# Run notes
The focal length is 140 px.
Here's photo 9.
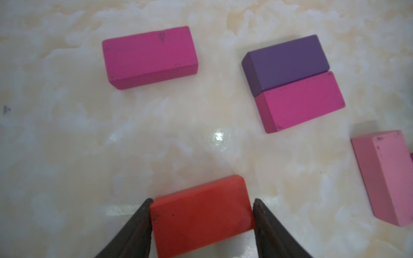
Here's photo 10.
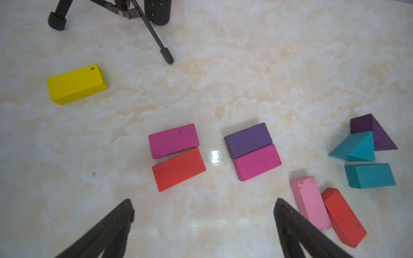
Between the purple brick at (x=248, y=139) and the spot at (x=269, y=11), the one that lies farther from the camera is the spot at (x=269, y=11).
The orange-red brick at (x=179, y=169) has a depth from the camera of eighteen centimetres.
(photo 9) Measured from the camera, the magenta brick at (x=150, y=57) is ten centimetres away.
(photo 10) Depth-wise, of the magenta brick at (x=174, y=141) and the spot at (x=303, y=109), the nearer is the magenta brick at (x=174, y=141).
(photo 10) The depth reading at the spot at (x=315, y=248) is six centimetres.
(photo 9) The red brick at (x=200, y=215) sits nine centimetres from the camera.
